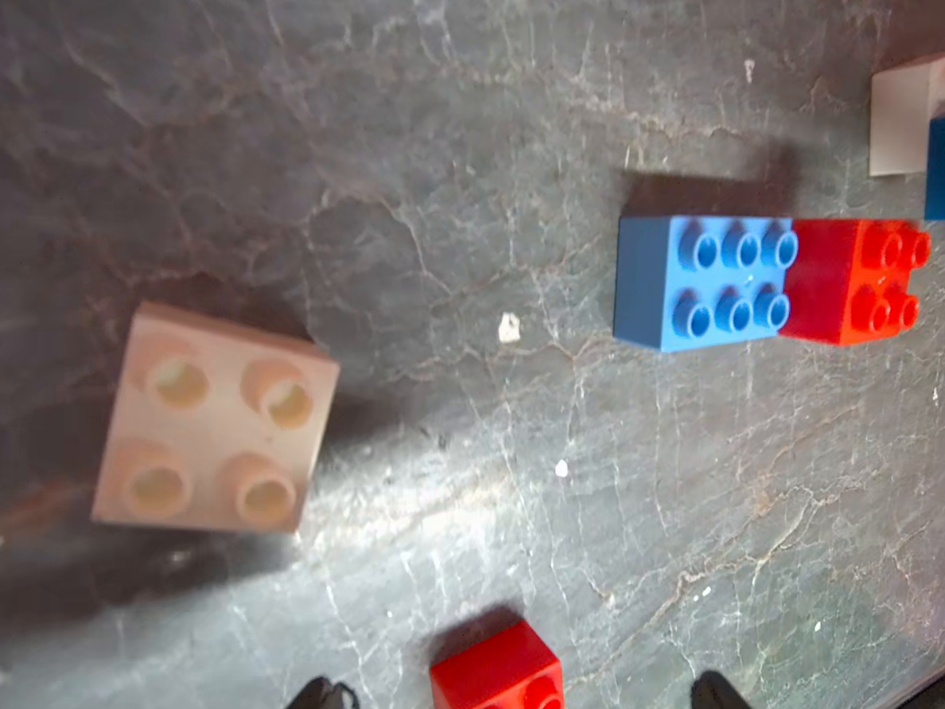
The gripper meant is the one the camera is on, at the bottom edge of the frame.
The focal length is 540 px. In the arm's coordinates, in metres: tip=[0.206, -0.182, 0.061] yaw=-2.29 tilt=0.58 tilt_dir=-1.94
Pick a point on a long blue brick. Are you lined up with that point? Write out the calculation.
Long blue brick: at (698, 267)
Spot straight below the gripper: (411, 560)
Gap right in the image ≈ 0.069 m
Gap up in the image ≈ 0.067 m
Image right, in the arm's axes = (cos(yaw), sin(yaw)) = (cos(-2.29), sin(-2.29)) = (-0.659, -0.752)
Image up, in the arm's axes = (-sin(yaw), cos(yaw)) = (0.752, -0.659)
Move = gap right × image right + gap up × image up = 0.069 × (-0.659, -0.752) + 0.067 × (0.752, -0.659) = (0.005, -0.096) m
Goal = tip + move = (0.206, -0.182) + (0.005, -0.096) = (0.211, -0.278) m
Distance to move = √(0.005² + (-0.096)²) = 0.096 m
Lined up (within 0.02 m)? 0.096 ≥ 0.02, so no
